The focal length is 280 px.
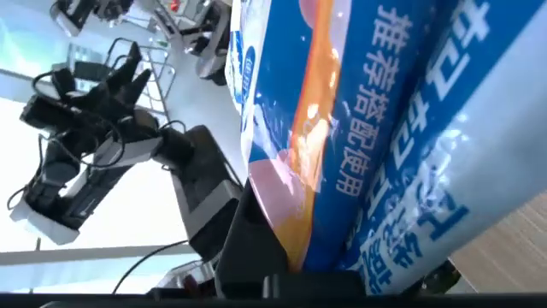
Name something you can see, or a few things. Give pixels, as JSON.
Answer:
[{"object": "pouch", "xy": [367, 145]}]

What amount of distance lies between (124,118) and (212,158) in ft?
0.609

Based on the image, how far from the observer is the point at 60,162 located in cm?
50.8

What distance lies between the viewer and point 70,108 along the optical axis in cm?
48.8

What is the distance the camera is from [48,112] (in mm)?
467

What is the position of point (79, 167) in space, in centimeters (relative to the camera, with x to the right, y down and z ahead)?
(-36.7, 2.8, 52.6)

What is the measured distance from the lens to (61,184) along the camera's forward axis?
52.8 centimetres

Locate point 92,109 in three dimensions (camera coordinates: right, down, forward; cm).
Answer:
(-32.6, -7.9, 50.3)

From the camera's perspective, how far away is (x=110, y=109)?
20.29 inches

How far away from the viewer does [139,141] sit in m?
0.547

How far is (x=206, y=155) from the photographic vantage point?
612 mm

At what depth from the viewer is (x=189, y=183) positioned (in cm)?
59.1
